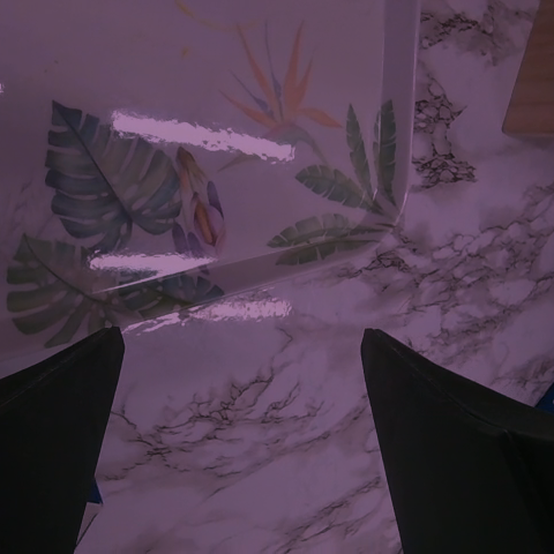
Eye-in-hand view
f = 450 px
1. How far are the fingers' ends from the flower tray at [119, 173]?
9.8 cm
